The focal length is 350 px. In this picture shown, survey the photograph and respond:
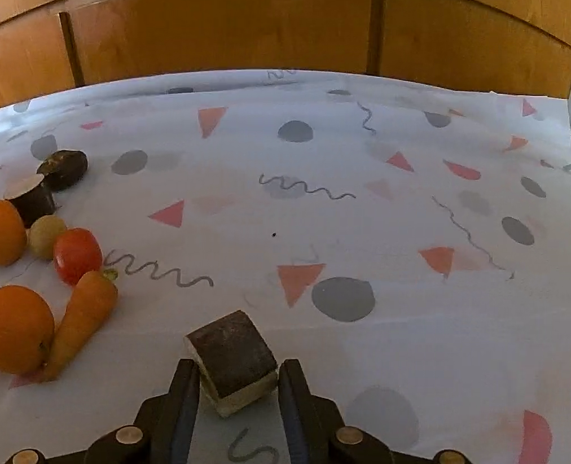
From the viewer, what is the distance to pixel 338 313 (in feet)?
0.508

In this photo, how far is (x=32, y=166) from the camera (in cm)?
25.5

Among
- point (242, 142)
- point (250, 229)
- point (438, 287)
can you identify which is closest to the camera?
point (438, 287)

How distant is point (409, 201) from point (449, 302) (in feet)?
0.295

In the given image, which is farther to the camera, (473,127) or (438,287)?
(473,127)

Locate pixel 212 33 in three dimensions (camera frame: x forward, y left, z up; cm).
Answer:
(37.4, 8.0, 25.0)

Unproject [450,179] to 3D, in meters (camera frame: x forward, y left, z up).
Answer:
(0.263, -0.138, 0.047)

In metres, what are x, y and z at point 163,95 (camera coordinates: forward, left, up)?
(0.392, 0.145, 0.176)

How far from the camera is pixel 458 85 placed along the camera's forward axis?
1.402ft

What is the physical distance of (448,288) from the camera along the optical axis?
171 millimetres

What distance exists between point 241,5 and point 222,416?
1.391 feet

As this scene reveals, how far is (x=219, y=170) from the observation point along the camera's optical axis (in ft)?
0.830

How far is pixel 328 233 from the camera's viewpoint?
0.657ft

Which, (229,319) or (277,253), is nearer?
(229,319)

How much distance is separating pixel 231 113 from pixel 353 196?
0.419 ft

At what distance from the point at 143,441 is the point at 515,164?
392mm

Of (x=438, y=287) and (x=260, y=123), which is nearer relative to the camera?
(x=438, y=287)

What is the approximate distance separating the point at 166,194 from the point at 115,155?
0.087m

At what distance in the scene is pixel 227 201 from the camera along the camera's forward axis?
22.3 cm

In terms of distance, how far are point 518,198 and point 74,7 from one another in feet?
1.763

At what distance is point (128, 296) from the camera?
0.512 ft

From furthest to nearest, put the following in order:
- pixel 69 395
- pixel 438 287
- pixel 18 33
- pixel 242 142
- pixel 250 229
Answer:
pixel 18 33 → pixel 242 142 → pixel 250 229 → pixel 438 287 → pixel 69 395

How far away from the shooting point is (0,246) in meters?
0.154
